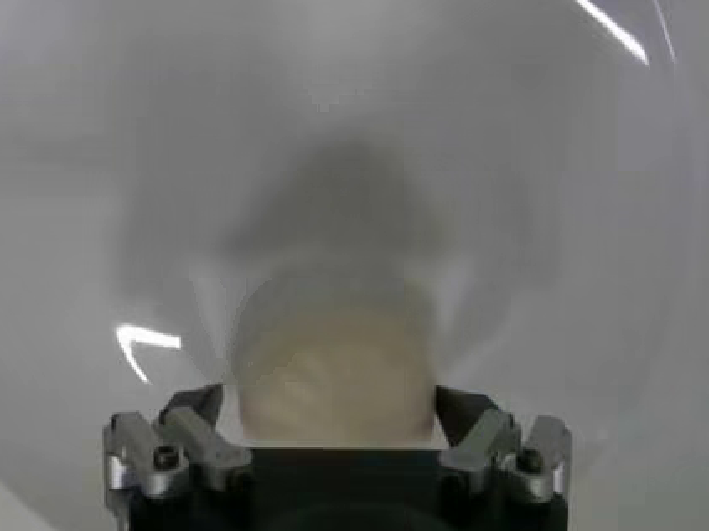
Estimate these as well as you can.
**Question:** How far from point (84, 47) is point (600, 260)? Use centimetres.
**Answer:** 23.9 cm

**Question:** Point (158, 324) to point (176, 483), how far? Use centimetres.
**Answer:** 10.7 cm

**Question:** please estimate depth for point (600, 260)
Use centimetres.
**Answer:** 25.6 cm

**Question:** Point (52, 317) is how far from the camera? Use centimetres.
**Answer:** 22.3 cm

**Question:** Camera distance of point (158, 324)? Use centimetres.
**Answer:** 23.0 cm

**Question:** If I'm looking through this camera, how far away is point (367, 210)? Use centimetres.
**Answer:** 24.0 cm

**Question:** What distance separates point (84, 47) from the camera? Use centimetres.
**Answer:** 21.1 cm

